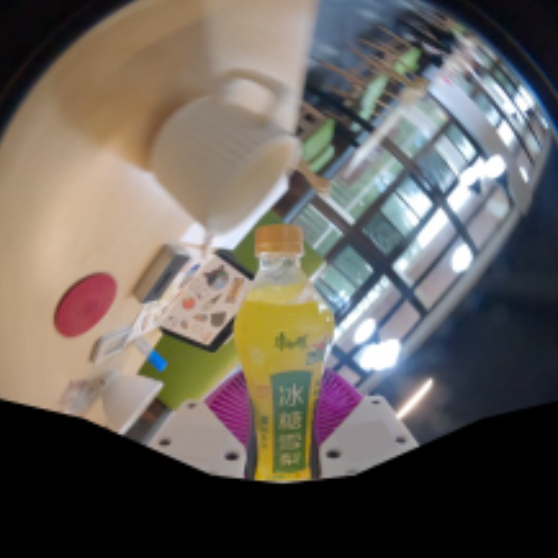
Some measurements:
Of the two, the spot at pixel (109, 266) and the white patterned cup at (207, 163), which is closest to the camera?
the white patterned cup at (207, 163)
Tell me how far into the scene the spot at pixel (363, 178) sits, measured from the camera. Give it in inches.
~105.4 inches
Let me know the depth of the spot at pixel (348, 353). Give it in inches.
~120.8 inches
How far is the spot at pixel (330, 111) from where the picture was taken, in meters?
~1.847 meters
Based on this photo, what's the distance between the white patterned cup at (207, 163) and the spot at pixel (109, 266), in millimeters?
~151 millimeters
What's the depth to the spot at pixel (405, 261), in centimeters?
~280.0 centimeters
